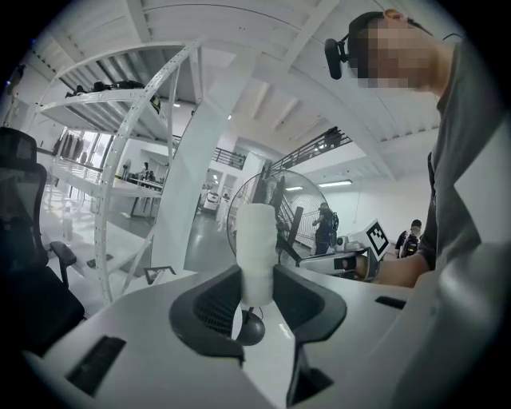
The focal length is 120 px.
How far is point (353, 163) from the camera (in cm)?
216.4
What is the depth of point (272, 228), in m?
0.107
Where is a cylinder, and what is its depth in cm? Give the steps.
Pixel: (258, 239)
Opposite edges: (235, 255), (277, 255)
Size in the image = 277 - 235 = 42 px
Actual size: about 3.8 cm
Depth = focal length * actual size / size in the image = 120 * 3.8 / 42 = 10.9 cm
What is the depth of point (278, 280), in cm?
9.6
